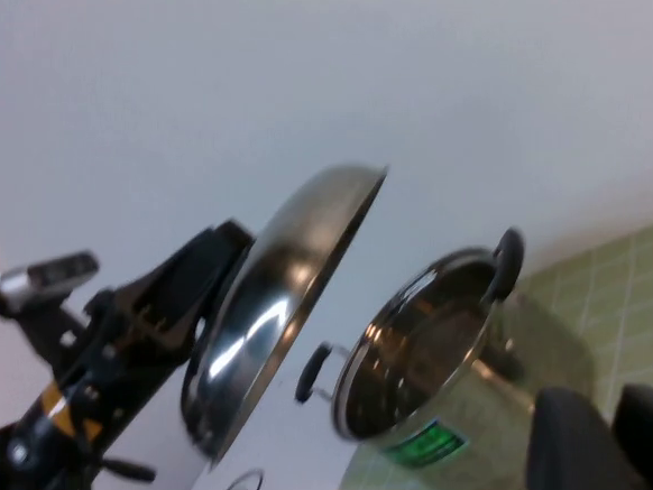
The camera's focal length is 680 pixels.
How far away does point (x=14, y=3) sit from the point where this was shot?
78.3 cm
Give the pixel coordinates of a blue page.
I'd need a view that shows the blue page, and this one doesn't.
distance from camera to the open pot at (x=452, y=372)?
53.7 cm
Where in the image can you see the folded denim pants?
I'd need a view that shows the folded denim pants, and this one doesn't.
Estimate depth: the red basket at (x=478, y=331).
No red basket in view, so I can't say.
